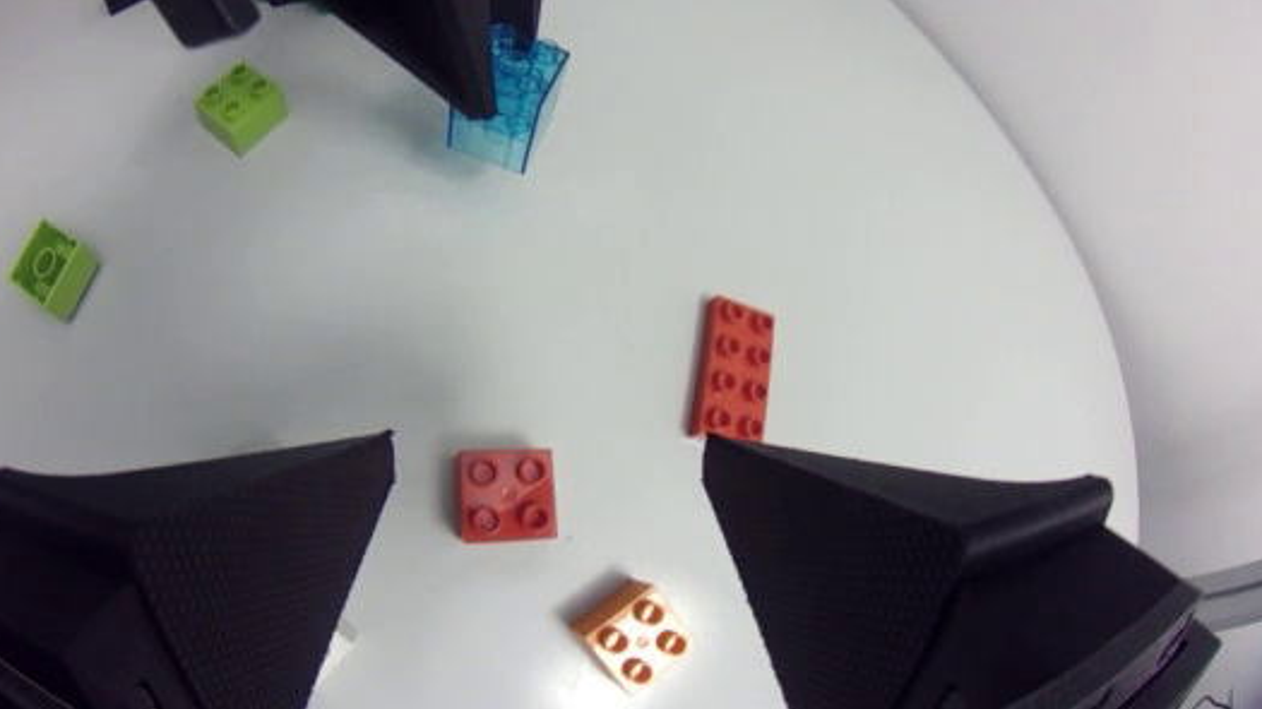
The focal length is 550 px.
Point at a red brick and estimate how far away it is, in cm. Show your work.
Position in the image: (506, 493)
Edge pixels: (455, 498), (553, 491)
Size in the image = sqrt((553 - 455)**2 + (498 - 491)**2) = 98 px
Real size ~ 3.2 cm
Distance = focal length * real size / size in the image = 550 * 3.2 / 98 = 18.0 cm
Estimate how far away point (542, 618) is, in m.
0.18
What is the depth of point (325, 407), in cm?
18.5
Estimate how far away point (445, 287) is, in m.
0.21
